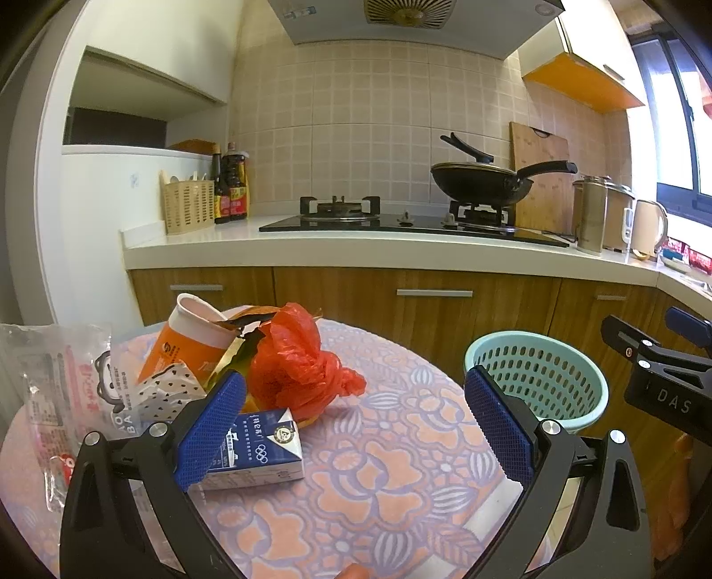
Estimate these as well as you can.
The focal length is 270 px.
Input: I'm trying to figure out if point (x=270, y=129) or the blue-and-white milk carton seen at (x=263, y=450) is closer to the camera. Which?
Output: The blue-and-white milk carton seen at (x=263, y=450).
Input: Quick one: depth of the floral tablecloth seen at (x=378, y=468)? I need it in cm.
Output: 18 centimetres.
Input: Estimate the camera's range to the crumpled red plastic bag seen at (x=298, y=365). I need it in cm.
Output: 15 centimetres.
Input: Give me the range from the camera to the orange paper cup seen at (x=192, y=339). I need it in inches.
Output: 6 inches.
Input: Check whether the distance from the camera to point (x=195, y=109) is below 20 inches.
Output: No.
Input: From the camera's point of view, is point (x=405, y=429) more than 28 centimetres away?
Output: No.
